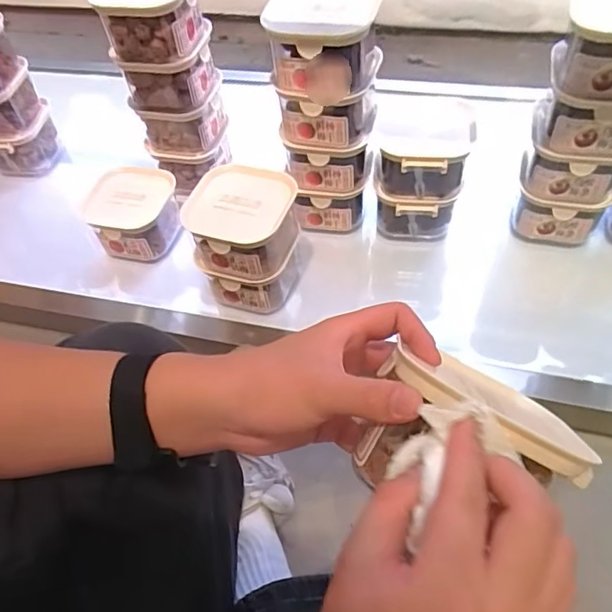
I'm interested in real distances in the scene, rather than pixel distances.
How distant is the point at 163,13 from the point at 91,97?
527 millimetres

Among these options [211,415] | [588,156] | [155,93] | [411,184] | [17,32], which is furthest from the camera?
[17,32]

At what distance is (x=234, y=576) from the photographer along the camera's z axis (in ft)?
1.497

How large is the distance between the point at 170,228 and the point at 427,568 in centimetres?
64.7

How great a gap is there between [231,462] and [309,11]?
45.4 centimetres

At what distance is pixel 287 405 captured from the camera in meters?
0.291

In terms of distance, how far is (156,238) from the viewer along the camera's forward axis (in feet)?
2.383

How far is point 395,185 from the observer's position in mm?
685

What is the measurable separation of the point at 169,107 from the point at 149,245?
0.609 ft

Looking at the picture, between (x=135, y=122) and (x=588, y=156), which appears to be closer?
(x=588, y=156)

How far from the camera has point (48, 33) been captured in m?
1.349

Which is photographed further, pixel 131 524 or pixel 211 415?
pixel 131 524

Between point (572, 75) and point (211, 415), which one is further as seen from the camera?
point (572, 75)

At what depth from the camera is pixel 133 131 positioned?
115.9 cm

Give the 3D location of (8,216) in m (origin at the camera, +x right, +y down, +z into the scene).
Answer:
(-0.499, -0.148, 0.912)

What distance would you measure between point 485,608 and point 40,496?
308 millimetres

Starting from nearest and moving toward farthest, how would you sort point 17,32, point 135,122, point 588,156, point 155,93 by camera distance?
point 588,156 < point 155,93 < point 135,122 < point 17,32

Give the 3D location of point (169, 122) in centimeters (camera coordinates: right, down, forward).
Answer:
(-18.3, -24.3, 74.2)

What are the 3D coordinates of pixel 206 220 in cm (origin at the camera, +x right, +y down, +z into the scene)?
(-10.9, -9.2, 60.0)

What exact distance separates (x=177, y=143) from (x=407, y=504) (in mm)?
659

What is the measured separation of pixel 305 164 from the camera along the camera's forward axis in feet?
2.233

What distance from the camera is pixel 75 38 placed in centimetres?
132.3

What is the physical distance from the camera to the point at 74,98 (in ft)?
3.586
